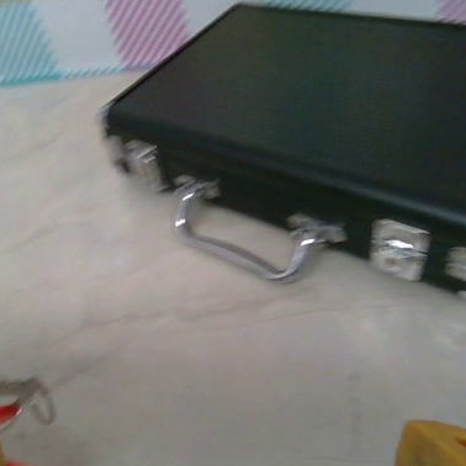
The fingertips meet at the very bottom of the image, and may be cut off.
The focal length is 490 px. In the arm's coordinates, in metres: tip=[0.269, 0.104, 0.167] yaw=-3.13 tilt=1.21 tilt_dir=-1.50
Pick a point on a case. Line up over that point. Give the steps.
Case: at (356, 107)
Going straight down, the gripper lands: below the picture
Gap right in the picture ≈ 0.093 m
Gap up in the picture ≈ 0.252 m
Picture right, in the arm's axes = (cos(yaw), sin(yaw)) = (cos(-3.13), sin(-3.13)) = (-1.000, -0.012)
Picture up, in the arm's axes = (-sin(yaw), cos(yaw)) = (0.012, -1.000)
Move = gap right × picture right + gap up × picture up = 0.093 × (-1.000, -0.012) + 0.252 × (0.012, -1.000) = (-0.090, -0.253) m
Goal = tip + move = (0.269, 0.104) + (-0.090, -0.253) = (0.179, -0.149) m
Distance to move = √((-0.090)² + (-0.253)²) = 0.269 m
Lined up before moving (within 0.02 m)? 0.269 ≥ 0.02, so no
